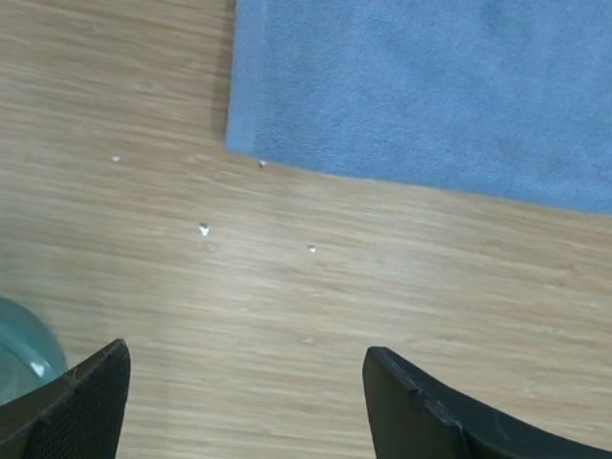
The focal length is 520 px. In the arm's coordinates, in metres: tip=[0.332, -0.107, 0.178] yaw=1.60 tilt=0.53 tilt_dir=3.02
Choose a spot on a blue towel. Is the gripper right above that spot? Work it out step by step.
Blue towel: pixel (528, 85)
Going straight down, the gripper lands at: (229, 223)
Offset right in the image ≈ 0.161 m
Offset up in the image ≈ 0.077 m
Image right, in the arm's axes = (cos(yaw), sin(yaw)) = (cos(1.60), sin(1.60)) = (-0.029, 1.000)
Image up, in the arm's axes = (-sin(yaw), cos(yaw)) = (-1.000, -0.029)
Move = offset right × image right + offset up × image up = 0.161 × (-0.029, 1.000) + 0.077 × (-1.000, -0.029) = (-0.082, 0.159) m
New position = tip + move = (0.332, -0.107) + (-0.082, 0.159) = (0.250, 0.052) m
Length of the move = √((-0.082)² + 0.159²) = 0.179 m
Lined up (within 0.02 m)? 0.179 ≥ 0.02, so no
